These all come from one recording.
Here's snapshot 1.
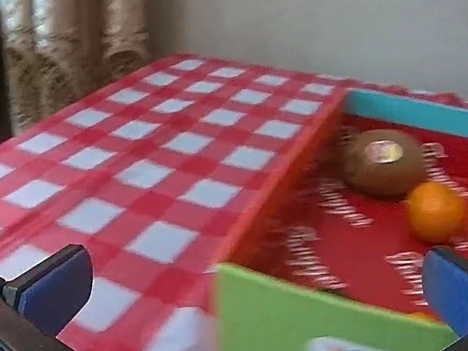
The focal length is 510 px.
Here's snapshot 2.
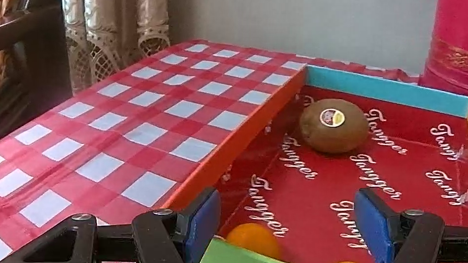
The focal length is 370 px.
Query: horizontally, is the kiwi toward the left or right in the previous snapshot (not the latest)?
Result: Right
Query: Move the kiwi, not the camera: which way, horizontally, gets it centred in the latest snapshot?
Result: Left
